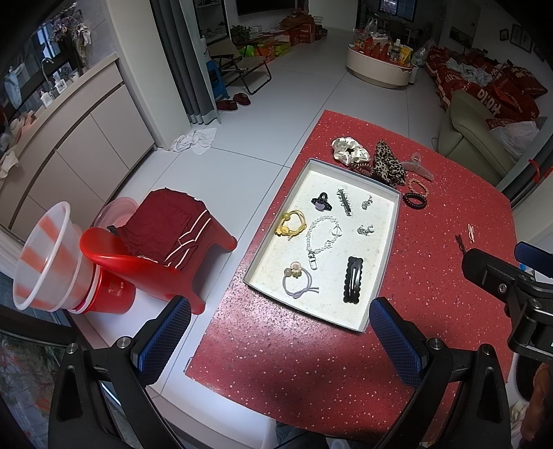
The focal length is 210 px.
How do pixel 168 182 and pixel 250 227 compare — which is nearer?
pixel 250 227

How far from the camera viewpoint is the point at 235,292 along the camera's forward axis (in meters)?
0.353

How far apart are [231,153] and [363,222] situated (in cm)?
112.3

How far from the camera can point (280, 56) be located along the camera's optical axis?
2149 millimetres

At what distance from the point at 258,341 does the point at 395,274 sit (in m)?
0.273

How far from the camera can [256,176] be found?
1.182 m

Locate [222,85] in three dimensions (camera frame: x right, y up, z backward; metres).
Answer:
(-0.491, 1.317, -1.478)

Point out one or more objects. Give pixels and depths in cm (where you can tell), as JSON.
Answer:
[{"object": "black scalloped clip", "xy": [352, 279], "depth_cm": 34.5}, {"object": "silver barrette", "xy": [343, 201], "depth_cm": 40.7}, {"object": "yellow hair tie", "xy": [292, 224]}, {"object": "red speckled table", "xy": [311, 373], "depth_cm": 28.8}, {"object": "lilac flower tie", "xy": [297, 279]}, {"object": "red bucket", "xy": [110, 294], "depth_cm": 69.5}]

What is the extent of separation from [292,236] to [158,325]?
0.326 metres

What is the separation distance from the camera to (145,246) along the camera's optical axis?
66.7 cm

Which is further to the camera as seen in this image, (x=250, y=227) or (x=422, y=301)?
(x=250, y=227)

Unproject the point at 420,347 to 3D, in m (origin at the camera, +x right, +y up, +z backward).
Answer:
(0.055, -0.044, -0.061)

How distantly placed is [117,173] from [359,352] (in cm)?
157.8

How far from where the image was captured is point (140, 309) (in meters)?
0.867

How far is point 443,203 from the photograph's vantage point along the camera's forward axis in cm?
41.4

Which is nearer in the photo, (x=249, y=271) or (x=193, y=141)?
(x=249, y=271)

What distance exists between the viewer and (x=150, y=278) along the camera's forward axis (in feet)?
1.743

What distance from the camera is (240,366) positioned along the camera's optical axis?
0.297 metres
